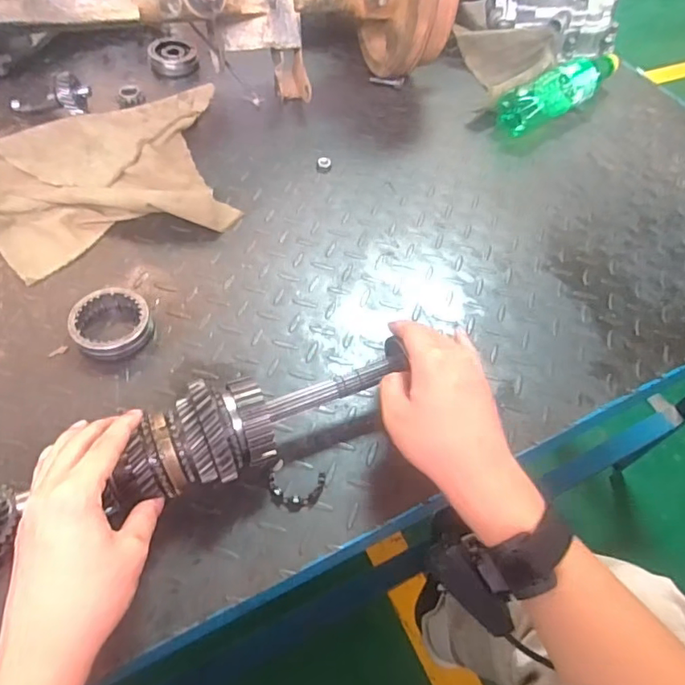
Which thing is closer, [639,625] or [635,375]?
[639,625]

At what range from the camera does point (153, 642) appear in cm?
35.6

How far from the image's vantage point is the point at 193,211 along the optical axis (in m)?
0.574

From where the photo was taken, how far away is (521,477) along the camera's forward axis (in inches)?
14.26

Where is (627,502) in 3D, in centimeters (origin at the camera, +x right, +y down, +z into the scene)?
(63.1, 35.5, 119.0)

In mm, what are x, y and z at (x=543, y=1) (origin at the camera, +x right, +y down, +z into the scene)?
(306, -519, 814)

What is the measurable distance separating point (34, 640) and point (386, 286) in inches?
16.43

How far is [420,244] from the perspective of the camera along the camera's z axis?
611 mm

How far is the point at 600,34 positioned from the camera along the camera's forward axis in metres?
0.832

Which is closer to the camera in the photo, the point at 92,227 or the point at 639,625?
the point at 639,625

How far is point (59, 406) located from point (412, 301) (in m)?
0.345

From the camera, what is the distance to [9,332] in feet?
1.633

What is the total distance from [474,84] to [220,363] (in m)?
0.619

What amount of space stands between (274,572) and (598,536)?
1.011 meters

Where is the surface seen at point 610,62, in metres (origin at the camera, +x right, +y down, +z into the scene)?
(0.402, -0.420, 0.804)

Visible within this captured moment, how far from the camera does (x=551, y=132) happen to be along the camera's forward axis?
76.4 cm

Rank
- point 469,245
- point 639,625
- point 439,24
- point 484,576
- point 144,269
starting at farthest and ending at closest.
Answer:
point 439,24, point 469,245, point 144,269, point 484,576, point 639,625

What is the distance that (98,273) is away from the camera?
0.546 meters

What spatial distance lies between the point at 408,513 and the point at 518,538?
102mm

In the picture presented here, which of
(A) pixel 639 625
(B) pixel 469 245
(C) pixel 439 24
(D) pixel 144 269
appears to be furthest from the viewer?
(C) pixel 439 24

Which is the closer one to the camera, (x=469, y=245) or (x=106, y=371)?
(x=106, y=371)

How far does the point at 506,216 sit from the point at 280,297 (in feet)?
0.995

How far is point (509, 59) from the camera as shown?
847 millimetres
